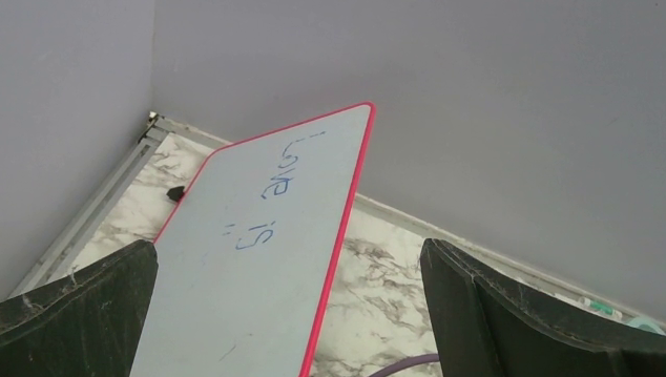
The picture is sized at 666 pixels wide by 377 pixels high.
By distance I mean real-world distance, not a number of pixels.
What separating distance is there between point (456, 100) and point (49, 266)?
0.610m

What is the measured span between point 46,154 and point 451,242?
2.168ft

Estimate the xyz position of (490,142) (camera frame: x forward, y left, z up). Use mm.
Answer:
(704, -238, 70)

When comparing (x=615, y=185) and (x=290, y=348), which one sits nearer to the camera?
(x=290, y=348)

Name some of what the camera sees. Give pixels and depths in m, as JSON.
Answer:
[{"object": "pink-edged whiteboard", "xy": [262, 260], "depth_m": 0.469}]

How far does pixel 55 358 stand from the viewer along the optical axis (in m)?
0.085

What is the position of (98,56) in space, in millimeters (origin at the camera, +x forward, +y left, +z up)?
(556, 296, 166)

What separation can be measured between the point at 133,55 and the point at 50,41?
0.684 feet

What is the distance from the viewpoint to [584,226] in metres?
0.783

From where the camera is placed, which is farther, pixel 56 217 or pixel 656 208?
pixel 656 208

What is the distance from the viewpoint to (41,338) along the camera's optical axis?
8.1 cm

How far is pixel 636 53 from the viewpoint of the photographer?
56.5 cm

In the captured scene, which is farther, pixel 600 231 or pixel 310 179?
pixel 600 231

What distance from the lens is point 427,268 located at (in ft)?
0.474

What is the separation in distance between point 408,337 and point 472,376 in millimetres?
609

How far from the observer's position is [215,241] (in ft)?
1.769

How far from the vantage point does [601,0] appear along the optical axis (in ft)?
1.743

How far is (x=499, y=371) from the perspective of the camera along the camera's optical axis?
0.304 feet
